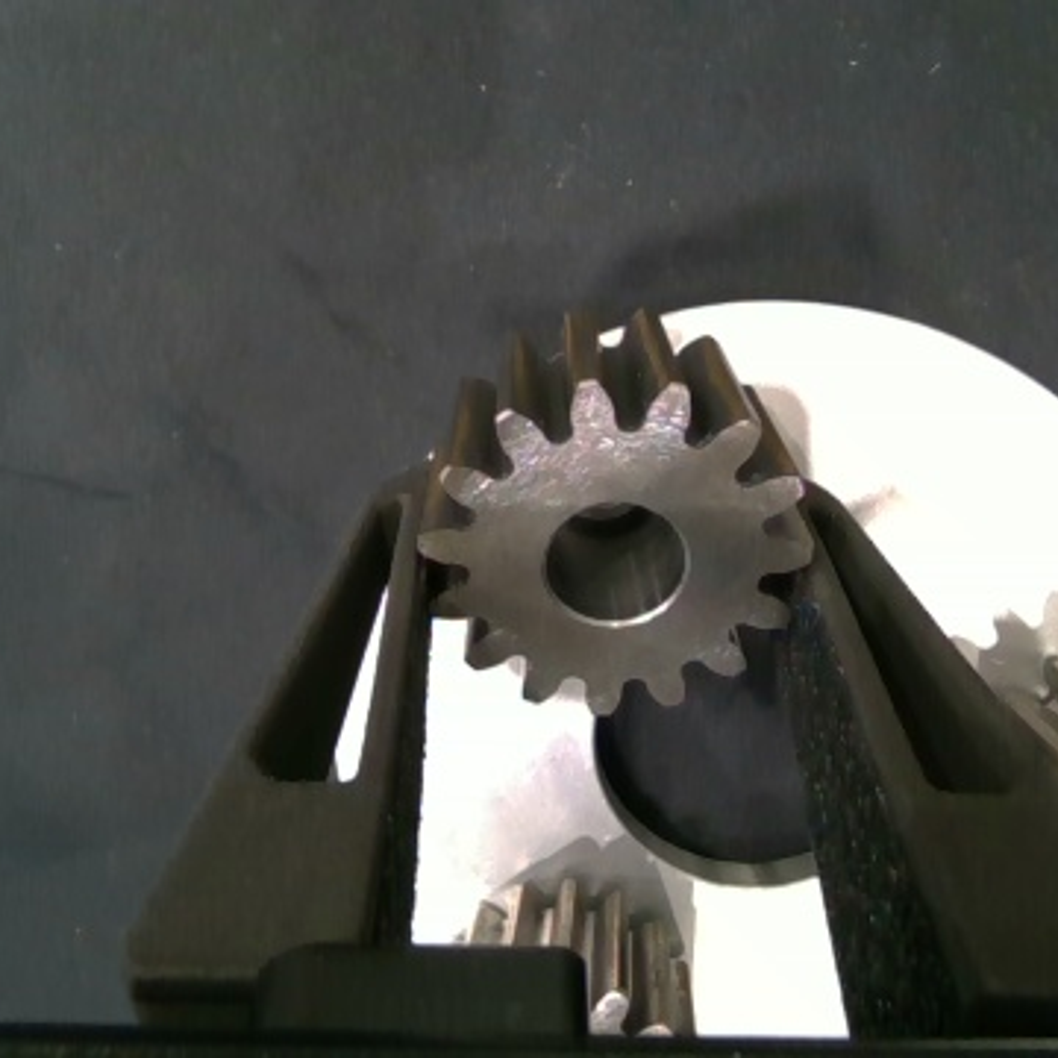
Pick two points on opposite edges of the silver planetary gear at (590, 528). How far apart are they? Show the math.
Real size ≈ 4.0 cm
Endpoints: (448, 613), (762, 428)
Apparent size = √((762 − 448)² + (613 − 428)²) = 364 px
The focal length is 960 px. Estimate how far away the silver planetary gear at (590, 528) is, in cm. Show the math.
Distance from the camera = focal length × real size / apparent size = 960 × 4.0 / 364 = 10.5 cm
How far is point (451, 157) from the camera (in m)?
0.146
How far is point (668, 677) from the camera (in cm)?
11.4
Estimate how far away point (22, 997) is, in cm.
18.2
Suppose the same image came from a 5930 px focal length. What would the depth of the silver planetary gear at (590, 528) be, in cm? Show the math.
Distance from the camera = focal length × real size / apparent size = 5930 × 4.0 / 364 = 65.2 cm
